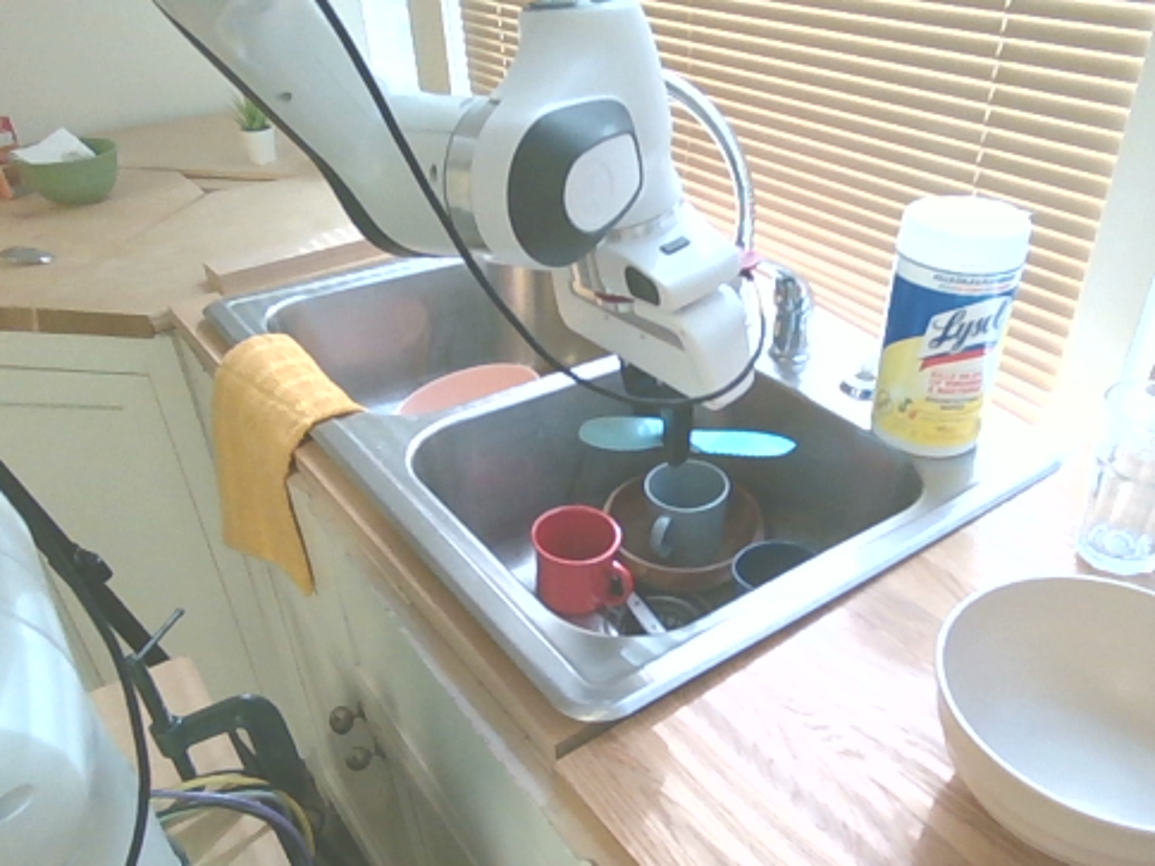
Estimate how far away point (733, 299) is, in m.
0.613
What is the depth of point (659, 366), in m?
0.676
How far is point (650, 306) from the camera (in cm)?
62.1
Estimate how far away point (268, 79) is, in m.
0.470
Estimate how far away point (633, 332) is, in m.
0.681
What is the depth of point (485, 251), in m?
0.541
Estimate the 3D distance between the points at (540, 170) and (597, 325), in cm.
23.1
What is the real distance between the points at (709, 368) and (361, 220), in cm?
23.6
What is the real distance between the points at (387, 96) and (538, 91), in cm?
9.9
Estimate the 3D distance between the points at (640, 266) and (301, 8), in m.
0.234
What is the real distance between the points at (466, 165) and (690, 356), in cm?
19.8
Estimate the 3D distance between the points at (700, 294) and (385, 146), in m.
0.206
